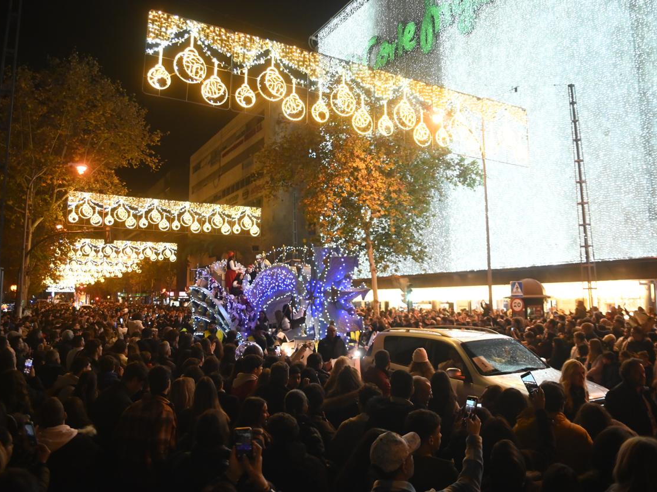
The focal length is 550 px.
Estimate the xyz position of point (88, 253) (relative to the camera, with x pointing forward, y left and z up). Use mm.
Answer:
(41354, 18180, -597)

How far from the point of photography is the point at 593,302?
25.5 meters

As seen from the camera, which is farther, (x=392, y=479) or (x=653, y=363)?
(x=653, y=363)

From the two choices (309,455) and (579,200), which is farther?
(579,200)

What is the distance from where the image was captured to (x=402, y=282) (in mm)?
24803

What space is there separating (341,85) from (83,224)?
21024mm

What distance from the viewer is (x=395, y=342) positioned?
30.7 feet

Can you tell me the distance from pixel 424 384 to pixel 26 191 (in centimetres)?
2633

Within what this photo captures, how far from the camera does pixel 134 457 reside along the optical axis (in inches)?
156

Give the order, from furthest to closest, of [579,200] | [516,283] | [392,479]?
[579,200] → [516,283] → [392,479]

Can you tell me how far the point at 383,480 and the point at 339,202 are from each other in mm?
23522

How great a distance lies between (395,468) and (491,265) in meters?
29.9

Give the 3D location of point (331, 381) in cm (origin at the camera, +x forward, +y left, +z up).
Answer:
(630, -3, -156)

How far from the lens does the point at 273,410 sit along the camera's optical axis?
559cm

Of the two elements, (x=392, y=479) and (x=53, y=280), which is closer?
(x=392, y=479)

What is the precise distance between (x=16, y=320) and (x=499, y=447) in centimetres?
2060

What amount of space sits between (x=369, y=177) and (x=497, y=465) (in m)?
22.8

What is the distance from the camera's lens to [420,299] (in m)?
35.8

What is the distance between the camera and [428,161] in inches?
1194

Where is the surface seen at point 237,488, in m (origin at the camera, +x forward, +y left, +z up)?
(2.98, 0.49, -1.33)

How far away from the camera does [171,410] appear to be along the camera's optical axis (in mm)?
4371

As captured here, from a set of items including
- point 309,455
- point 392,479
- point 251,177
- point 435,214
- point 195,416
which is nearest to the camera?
point 392,479

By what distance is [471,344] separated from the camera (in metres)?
8.26
